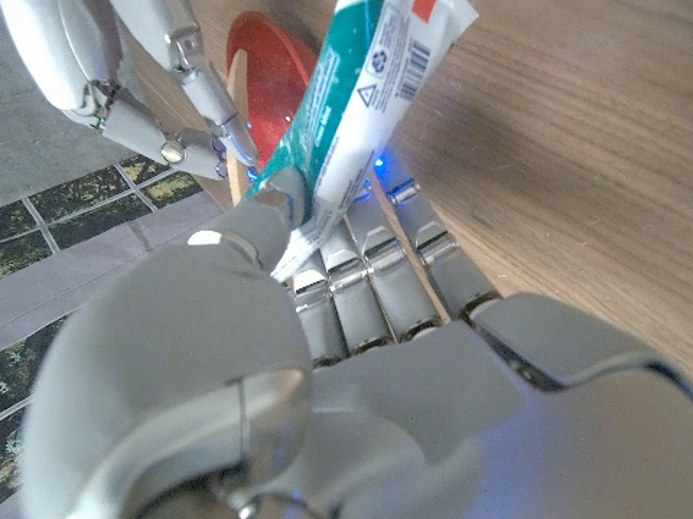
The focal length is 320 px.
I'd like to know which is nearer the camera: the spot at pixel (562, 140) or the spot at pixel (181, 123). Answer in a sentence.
The spot at pixel (562, 140) is closer to the camera.
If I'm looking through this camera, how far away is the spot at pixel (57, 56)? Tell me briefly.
Close to 0.184 m.
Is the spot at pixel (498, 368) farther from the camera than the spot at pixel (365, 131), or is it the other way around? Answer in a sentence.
I'd go with the spot at pixel (365, 131).
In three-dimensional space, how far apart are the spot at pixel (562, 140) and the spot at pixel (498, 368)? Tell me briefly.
Roughly 0.191 m in a straight line.
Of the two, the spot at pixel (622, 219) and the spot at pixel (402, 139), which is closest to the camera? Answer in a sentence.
The spot at pixel (622, 219) is closer.
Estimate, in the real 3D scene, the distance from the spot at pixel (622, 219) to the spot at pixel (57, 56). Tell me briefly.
Straight line: 0.333 m.
